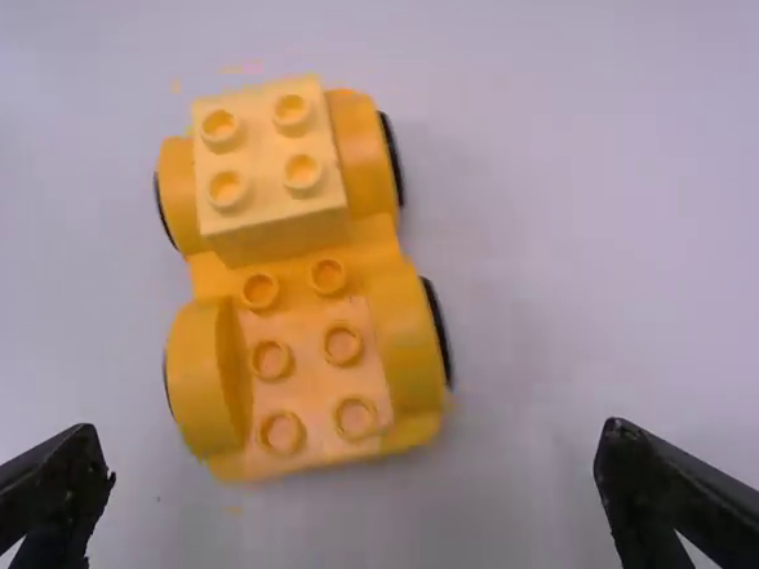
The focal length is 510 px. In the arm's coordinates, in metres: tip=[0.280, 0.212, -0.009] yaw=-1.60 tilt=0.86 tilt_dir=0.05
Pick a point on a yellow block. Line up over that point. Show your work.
Yellow block: at (271, 167)
Going straight down, the gripper lands at: (355, 453)
Gap right in the picture ≈ -0.016 m
Gap up in the picture ≈ 0.058 m
Picture right, in the arm's axes = (cos(yaw), sin(yaw)) = (cos(-1.60), sin(-1.60)) = (-0.029, -1.000)
Picture up, in the arm's axes = (-sin(yaw), cos(yaw)) = (1.000, -0.029)
Move = gap right × picture right + gap up × picture up = -0.016 × (-0.029, -1.000) + 0.058 × (1.000, -0.029) = (0.058, 0.014) m
New position = tip + move = (0.280, 0.212) + (0.058, 0.014) = (0.338, 0.226) m
Distance to move = √(0.058² + 0.014²) = 0.060 m
Lined up before the move (within 0.02 m)? 0.060 ≥ 0.02, so no
